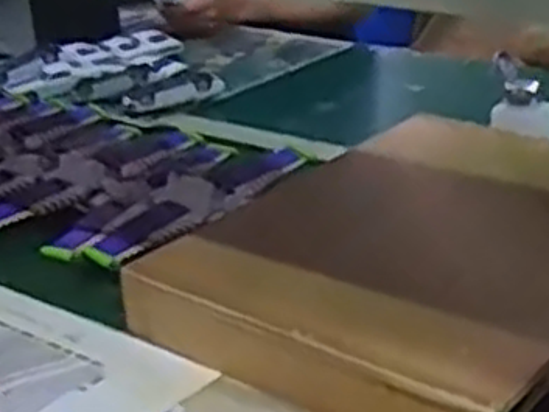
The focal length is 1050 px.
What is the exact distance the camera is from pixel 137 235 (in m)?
1.009

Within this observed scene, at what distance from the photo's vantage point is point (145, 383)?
813 millimetres

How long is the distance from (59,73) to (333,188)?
2.296 ft

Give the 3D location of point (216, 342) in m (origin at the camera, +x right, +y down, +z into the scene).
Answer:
(-0.044, 0.105, 0.798)

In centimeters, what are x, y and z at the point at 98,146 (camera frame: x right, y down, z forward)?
(-20.2, -6.7, 122.9)

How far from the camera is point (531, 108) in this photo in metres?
1.116

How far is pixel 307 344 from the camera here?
0.735 meters

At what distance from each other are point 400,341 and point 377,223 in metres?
0.225

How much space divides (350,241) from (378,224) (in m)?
0.029

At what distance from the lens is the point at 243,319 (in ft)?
2.506

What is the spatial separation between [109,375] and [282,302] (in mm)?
157

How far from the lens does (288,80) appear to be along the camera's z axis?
163.9cm

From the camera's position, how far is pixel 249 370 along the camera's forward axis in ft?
2.590

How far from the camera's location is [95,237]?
1.001m

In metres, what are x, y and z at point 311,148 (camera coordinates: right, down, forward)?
(0.042, -0.063, 1.179)

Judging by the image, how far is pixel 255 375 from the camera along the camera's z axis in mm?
785

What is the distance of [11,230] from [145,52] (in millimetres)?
612

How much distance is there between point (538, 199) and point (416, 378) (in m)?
0.306
